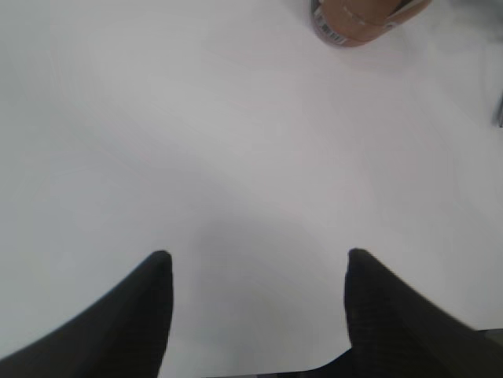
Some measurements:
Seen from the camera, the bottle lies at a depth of 0.246 m.
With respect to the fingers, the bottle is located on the right.
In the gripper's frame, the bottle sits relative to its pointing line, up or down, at 0.074 m up.
